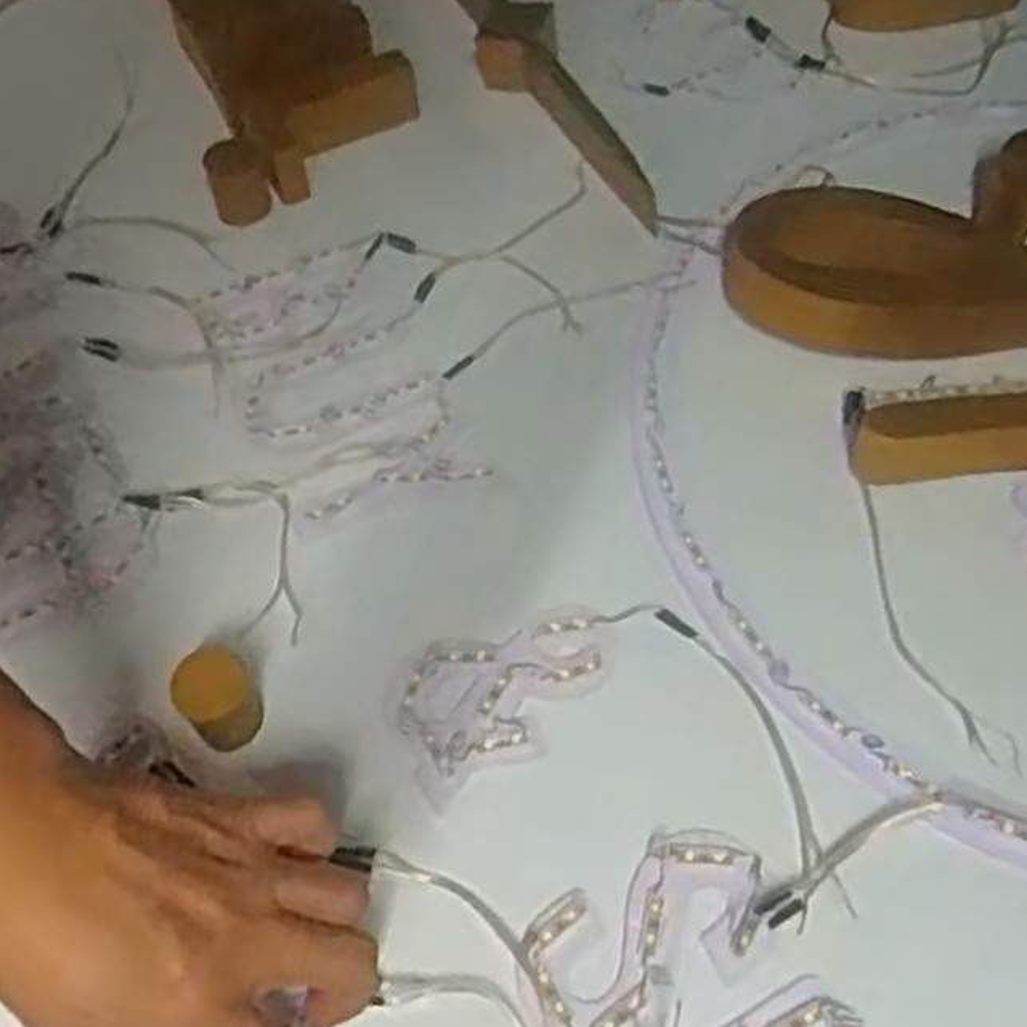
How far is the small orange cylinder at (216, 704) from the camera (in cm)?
50.6
